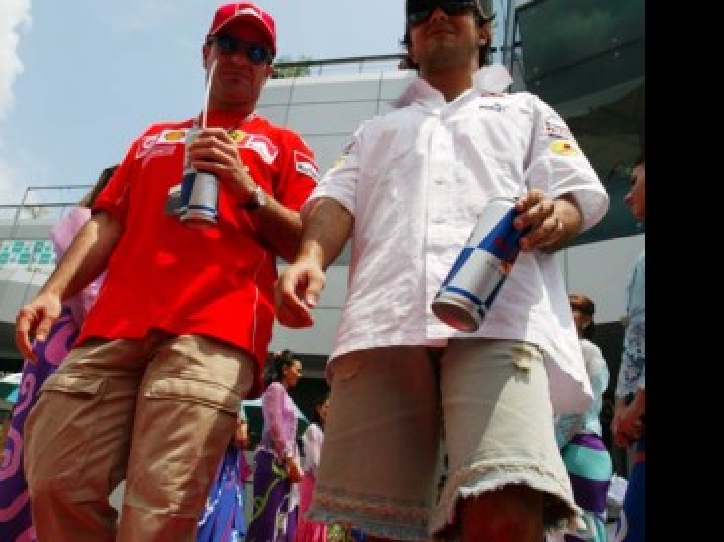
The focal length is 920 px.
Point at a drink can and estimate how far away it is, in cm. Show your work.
Location: (480, 269)
Opposite edges: (452, 326), (511, 198)
Apparent size = √((511 - 452)² + (326 - 198)²) = 141 px
True size ≈ 23.3 cm
Distance = focal length · true size / apparent size = 920 · 23.3 / 141 = 152.0 cm
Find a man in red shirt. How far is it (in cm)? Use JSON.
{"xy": [156, 387], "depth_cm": 178.7}
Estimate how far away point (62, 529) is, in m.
1.809
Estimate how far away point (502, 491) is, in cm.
149.9
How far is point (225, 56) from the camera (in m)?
2.105
